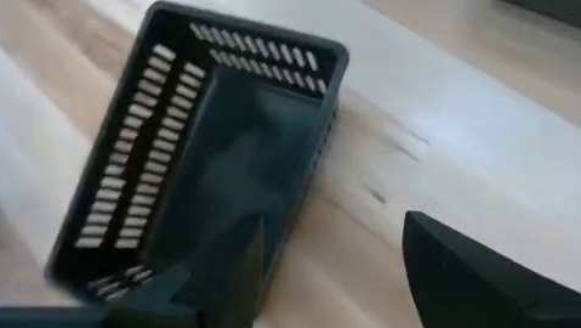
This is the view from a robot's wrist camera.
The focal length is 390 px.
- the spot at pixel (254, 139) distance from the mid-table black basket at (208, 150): 1.3 in
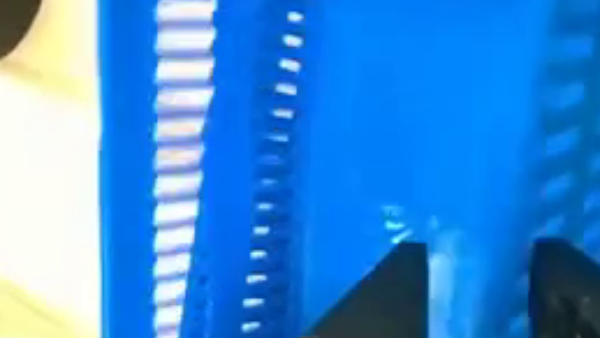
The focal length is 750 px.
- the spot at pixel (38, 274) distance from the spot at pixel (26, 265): 0.4 in
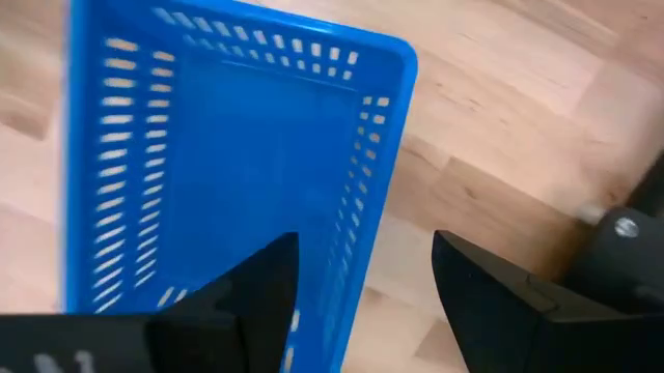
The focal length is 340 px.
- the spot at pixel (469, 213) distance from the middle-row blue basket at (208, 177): 5.6 in
